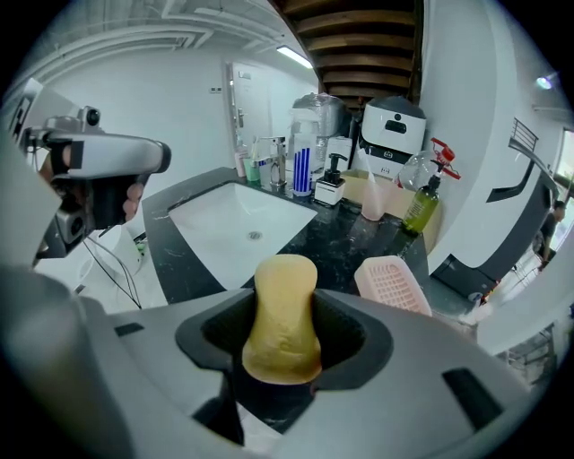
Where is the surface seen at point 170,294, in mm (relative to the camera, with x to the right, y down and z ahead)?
(-194, 118, 169)

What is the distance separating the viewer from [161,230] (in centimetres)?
29.6

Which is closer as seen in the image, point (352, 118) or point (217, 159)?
point (352, 118)

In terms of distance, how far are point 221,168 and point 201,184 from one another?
246 millimetres

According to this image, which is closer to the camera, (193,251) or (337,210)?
(193,251)

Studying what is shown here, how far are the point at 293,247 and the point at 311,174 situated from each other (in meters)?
0.247

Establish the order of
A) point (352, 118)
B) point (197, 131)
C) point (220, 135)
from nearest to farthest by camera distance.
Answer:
1. point (352, 118)
2. point (197, 131)
3. point (220, 135)

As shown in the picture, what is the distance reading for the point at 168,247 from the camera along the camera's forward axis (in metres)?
0.250

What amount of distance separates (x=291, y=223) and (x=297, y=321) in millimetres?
366

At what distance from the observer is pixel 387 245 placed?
258mm

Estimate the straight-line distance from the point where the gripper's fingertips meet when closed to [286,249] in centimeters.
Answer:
15.0

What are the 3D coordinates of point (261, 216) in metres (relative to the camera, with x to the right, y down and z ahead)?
(-0.102, -0.031, 0.541)

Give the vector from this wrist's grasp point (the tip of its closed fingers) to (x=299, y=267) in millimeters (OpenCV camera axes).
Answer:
(17, -17, 3)

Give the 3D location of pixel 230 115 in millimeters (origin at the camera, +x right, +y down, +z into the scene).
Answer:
(-976, -1913, 1884)

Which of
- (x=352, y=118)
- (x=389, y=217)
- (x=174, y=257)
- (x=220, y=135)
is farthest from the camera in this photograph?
(x=220, y=135)

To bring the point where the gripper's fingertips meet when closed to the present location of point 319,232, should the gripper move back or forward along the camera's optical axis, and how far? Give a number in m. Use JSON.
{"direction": "forward", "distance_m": 0.188}

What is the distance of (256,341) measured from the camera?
3.22 inches

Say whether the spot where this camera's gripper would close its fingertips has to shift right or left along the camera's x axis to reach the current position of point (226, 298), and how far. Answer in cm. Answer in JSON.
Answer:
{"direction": "left", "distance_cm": 3.5}

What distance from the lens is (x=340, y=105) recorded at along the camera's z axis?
101.4 centimetres

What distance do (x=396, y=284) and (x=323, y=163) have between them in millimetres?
1255

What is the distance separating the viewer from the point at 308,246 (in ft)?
0.861

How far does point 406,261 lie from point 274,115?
11.469ft

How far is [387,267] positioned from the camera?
0.608 feet

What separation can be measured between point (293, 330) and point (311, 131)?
409 mm

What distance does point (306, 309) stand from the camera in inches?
3.82

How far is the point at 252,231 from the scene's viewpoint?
21.03 inches

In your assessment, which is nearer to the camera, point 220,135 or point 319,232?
point 319,232
